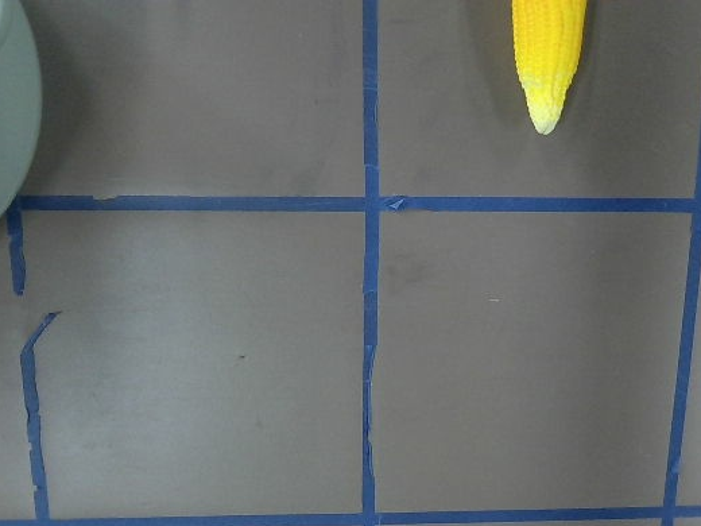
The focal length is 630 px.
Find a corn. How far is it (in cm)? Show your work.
Position in the image: (547, 26)
Edges: (516, 67), (576, 67)
Size in the image = 576 − 516 = 60 px
Real size ≈ 3.7 cm
Depth = focal length × real size / size in the image = 630 × 3.7 / 60 = 38.9 cm
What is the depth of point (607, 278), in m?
0.457
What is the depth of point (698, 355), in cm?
47.3
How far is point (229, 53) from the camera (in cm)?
41.2
